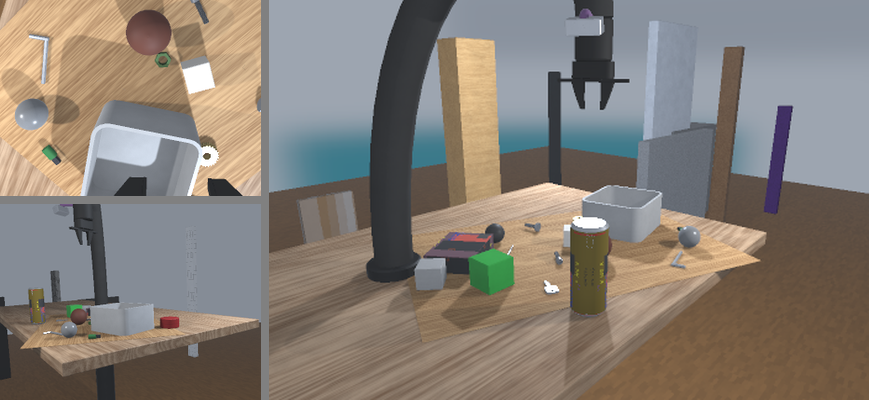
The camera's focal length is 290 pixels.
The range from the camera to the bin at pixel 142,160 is 45.1 centimetres.
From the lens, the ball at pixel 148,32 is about 32.4 centimetres away.
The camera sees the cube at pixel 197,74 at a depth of 35.9 centimetres.
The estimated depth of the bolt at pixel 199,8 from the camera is 35.2 centimetres.
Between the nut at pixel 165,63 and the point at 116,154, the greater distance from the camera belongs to the point at 116,154.
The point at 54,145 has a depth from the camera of 45.8 centimetres.
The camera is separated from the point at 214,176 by 45.5 centimetres.
